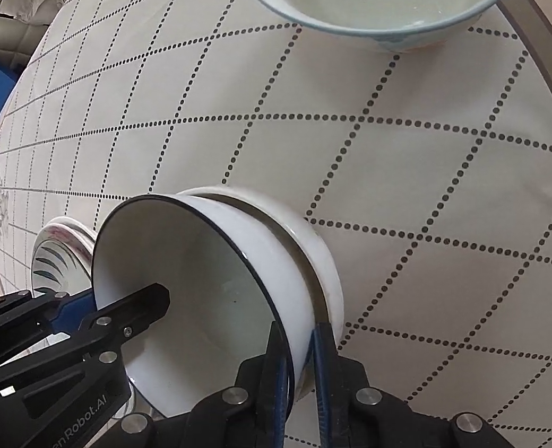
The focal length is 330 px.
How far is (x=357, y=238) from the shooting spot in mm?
168

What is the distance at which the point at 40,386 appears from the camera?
77mm

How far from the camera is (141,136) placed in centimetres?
22.4

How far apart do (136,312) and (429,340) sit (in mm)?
150

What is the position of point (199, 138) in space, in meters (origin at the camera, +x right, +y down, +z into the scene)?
(-0.049, -0.055, 0.201)

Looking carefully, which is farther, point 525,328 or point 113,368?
point 525,328

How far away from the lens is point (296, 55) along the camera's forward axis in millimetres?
165

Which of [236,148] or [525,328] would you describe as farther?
[236,148]

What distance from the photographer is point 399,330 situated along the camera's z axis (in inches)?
6.48

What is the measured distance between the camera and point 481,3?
7.1cm

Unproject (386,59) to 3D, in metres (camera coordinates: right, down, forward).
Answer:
(0.054, -0.085, 0.145)

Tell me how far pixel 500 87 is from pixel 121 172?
0.260m

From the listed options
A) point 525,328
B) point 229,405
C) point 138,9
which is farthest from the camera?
point 138,9

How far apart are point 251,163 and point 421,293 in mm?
119

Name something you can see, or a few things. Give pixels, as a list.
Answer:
- plain white bowl (324,260)

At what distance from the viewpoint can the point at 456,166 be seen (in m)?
0.140

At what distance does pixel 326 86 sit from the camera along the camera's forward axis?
161mm

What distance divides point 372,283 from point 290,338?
8.4cm
